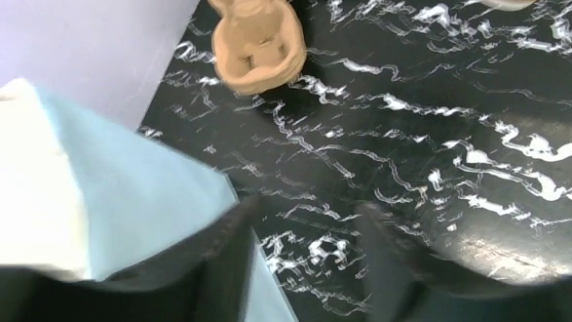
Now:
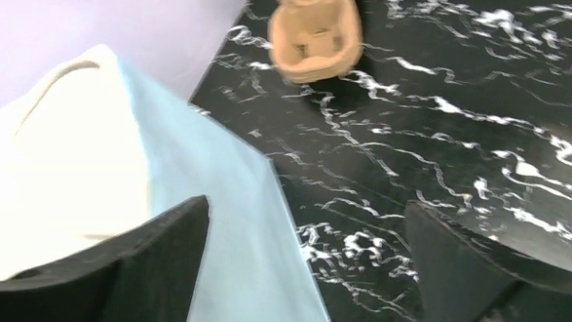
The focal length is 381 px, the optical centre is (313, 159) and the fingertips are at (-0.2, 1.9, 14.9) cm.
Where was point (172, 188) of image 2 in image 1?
[112, 217]
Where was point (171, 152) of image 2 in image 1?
[107, 180]
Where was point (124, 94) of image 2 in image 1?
[48, 126]
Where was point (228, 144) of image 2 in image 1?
[177, 165]
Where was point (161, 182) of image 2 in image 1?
[97, 212]
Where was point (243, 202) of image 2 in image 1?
[196, 222]
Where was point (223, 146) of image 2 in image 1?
[171, 168]
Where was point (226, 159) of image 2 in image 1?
[175, 181]
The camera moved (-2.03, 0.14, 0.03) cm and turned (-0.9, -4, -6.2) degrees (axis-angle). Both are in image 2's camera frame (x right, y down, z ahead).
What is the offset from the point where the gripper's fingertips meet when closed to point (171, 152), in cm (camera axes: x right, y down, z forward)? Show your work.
Match in image 1: (107, 180)
Lens distortion: small
Without the rotation = (107, 180) rotated by (0.9, 4, 6.2) degrees = (139, 153)
Disparity in x = 139 - 171 = -32 px
Pixels from centre = 139 - 313 = -174 px
Depth = (focal length · move right - pixels from centre · move ahead) / disparity = (381 · (-2.03) - (-174) · 0.03) / (-32) = (-773.43 - (-5.22)) / (-32) = -768.21 / (-32) = 24.0 cm
Right of the camera = (x - centre x) · depth / focal length = (171 - 313) · 24.0 / 381 = -8.9 cm
Down from the camera = (y - centre y) · depth / focal length = (152 - 159) · 24.0 / 381 = -0.4 cm
From the fingertips = (right, down, depth) - fingertips = (-8.9, -0.4, 24.0) - (-0.2, 1.9, 14.9) = (-8.7, -2.3, 9.1) cm
Would the fingertips close on that exact spot? no
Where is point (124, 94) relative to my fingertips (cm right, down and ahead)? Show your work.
Match in image 1: (48, 126)
Lens distortion: small
Without the rotation = (48, 126) rotated by (0.9, 4, 6.2) degrees = (90, 96)
Disparity in x = 90 - 124 = -34 px
Pixels from centre = 90 - 313 = -223 px
Depth = (focal length · move right - pixels from centre · move ahead) / disparity = (381 · (-2.03) - (-223) · 0.03) / (-34) = (-773.43 - (-6.69)) / (-34) = -766.74 / (-34) = 22.6 cm
Right of the camera ≈ -11.4 cm
Down from the camera ≈ -3.9 cm
From the fingertips = (right, down, depth) - fingertips = (-11.4, -3.9, 22.6) - (-0.2, 1.9, 14.9) = (-11.2, -5.8, 7.7) cm
Would the fingertips close on that exact spot? no
